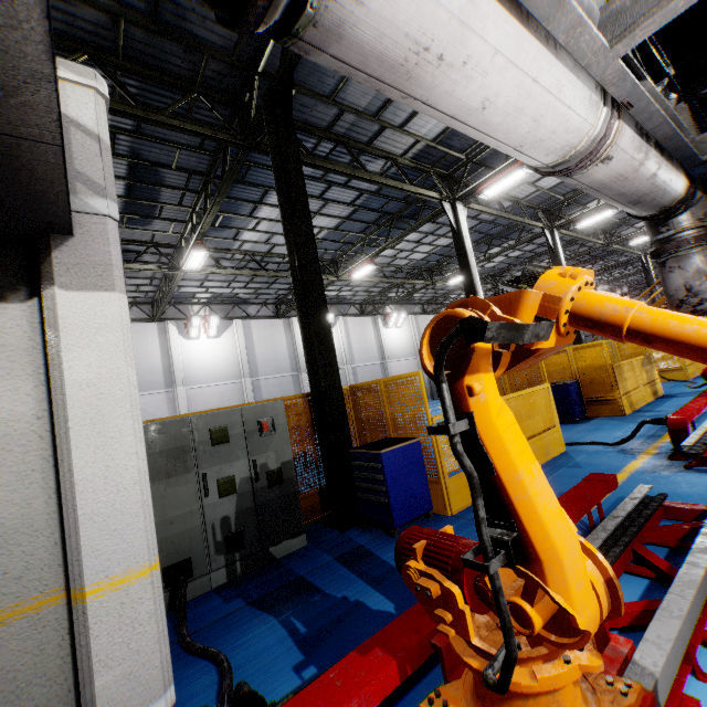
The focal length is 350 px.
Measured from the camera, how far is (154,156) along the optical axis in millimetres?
9391

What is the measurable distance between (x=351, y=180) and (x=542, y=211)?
1069cm

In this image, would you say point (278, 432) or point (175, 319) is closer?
point (278, 432)

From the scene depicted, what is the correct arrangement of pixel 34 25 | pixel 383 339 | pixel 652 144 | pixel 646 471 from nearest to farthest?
pixel 34 25 < pixel 652 144 < pixel 646 471 < pixel 383 339

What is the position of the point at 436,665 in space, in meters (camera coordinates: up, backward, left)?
(-2.34, -2.65, -0.62)

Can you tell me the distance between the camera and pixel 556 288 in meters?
1.40

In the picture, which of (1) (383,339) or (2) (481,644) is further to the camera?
(1) (383,339)

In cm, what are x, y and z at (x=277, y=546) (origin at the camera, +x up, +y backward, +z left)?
(-274, -502, 108)

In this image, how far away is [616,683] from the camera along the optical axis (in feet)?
5.70

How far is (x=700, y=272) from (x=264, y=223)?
43.4 feet

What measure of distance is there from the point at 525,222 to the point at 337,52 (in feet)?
55.8

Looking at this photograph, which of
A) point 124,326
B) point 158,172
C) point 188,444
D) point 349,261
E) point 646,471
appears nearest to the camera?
point 124,326

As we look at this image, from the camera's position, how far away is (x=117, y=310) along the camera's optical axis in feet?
9.82

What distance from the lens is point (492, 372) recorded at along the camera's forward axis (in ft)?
4.89

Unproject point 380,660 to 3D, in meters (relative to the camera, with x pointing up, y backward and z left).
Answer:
(-1.73, -2.00, -0.15)

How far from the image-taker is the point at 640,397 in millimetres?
11211

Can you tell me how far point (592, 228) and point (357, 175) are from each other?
18152 mm

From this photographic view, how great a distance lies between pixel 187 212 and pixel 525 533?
13737 millimetres

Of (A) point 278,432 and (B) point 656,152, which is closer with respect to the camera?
(B) point 656,152

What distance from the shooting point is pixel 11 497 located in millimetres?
2566

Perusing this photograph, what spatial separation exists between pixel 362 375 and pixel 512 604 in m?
26.6

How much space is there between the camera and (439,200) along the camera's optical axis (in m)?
12.2

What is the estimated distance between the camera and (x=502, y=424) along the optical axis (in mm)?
1444
